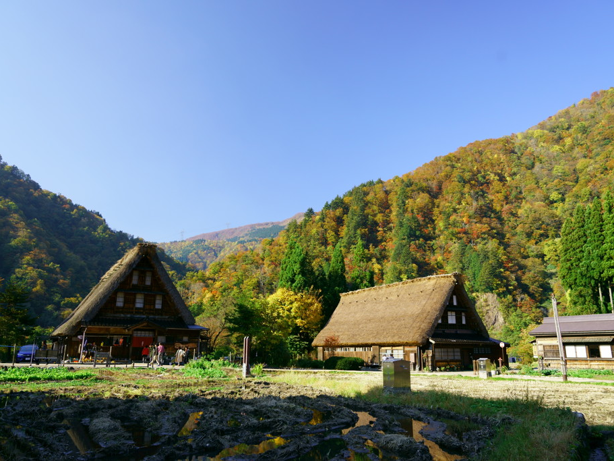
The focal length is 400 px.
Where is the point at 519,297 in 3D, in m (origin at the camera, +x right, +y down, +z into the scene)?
(37.06, 11.70, 70.09)

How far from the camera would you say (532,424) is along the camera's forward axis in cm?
829

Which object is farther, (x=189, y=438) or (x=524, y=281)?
(x=524, y=281)

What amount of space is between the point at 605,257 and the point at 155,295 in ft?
152

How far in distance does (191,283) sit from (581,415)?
7406 cm

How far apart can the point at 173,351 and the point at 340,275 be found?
78.5ft

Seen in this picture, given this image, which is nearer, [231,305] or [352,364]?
[352,364]

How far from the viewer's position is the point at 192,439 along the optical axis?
25.7ft

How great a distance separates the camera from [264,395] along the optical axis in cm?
1379

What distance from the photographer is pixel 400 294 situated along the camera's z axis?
3871cm

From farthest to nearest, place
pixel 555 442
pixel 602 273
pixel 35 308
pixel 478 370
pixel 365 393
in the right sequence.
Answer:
pixel 35 308
pixel 602 273
pixel 478 370
pixel 365 393
pixel 555 442

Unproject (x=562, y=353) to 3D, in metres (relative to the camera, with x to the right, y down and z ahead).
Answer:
(14.36, 6.91, 22.54)

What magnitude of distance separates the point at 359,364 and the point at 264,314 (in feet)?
28.2

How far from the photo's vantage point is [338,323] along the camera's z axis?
4127 cm

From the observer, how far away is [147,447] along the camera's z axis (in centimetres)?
740

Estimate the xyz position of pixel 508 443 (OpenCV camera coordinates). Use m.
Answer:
(3.49, 3.69, 6.95)

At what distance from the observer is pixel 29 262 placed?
6858 cm

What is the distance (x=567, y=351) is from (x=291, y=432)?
106 feet

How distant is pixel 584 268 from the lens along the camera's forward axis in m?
44.8

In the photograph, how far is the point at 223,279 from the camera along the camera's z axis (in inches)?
3024

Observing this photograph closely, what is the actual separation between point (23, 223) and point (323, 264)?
187 ft

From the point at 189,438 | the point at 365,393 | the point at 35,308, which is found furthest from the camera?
the point at 35,308

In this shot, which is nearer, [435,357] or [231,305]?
[435,357]
